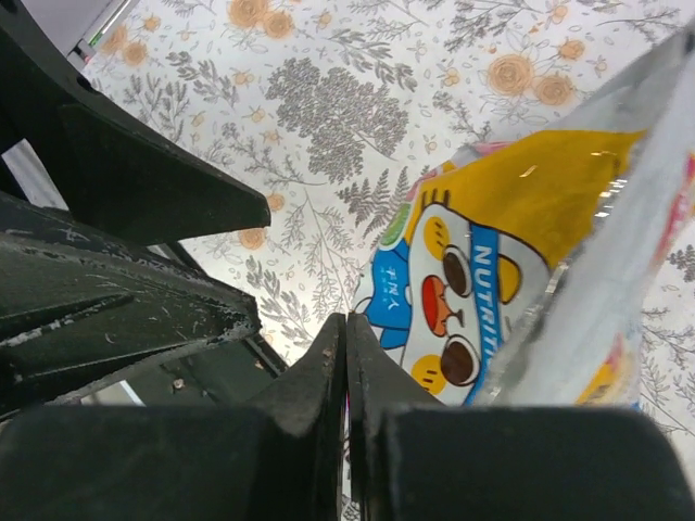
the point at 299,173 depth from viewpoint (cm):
46
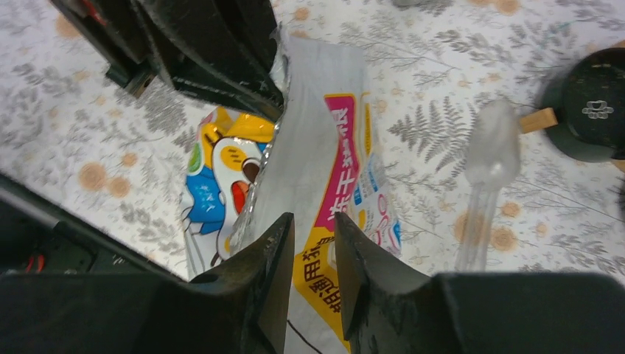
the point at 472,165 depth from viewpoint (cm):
40
